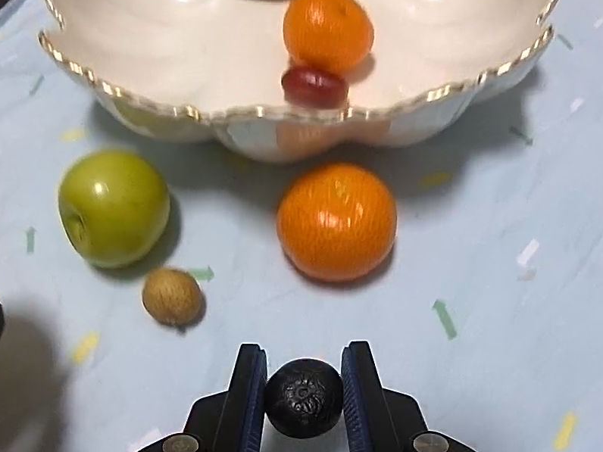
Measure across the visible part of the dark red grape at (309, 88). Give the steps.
Real span ≈ 3.2 cm
Edges: (282, 82), (346, 97)
Span in pixels = sqrt((346 - 282)^2 + (97 - 82)^2) = 66 px
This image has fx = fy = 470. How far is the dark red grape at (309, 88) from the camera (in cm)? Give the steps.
Distance = focal length * real span / span in pixels = 470 * 3.2 / 66 = 22.8 cm
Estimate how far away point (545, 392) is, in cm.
15.2
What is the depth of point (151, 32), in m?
0.264
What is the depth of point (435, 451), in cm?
7.2
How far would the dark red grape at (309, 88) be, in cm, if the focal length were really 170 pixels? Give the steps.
Distance = focal length * real span / span in pixels = 170 * 3.2 / 66 = 8.2 cm
